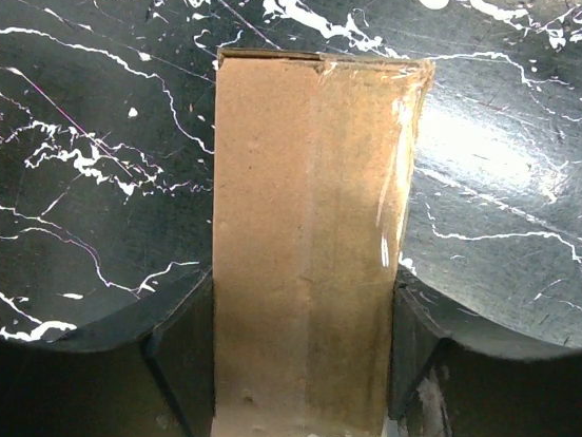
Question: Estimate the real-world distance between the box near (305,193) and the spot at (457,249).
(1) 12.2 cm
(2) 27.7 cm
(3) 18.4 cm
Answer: 1

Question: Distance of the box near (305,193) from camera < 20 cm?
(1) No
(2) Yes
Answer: 2

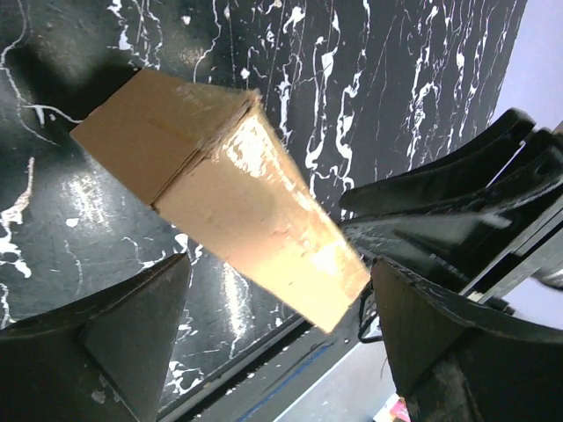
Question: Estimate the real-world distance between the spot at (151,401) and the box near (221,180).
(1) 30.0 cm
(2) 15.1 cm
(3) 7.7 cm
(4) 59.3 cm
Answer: 3

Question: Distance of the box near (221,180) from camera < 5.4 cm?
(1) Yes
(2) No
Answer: 2

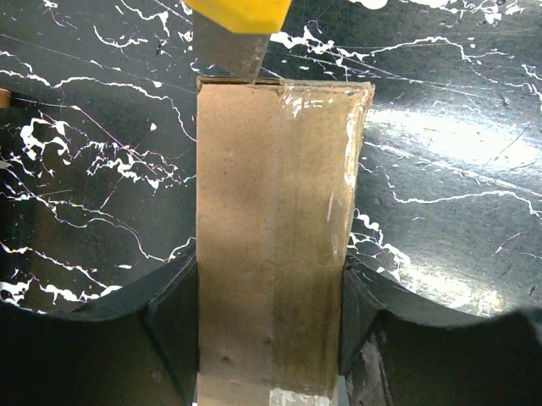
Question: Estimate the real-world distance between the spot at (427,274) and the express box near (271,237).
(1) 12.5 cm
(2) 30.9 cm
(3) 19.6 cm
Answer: 1

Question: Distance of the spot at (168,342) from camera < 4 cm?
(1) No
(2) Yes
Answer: 1

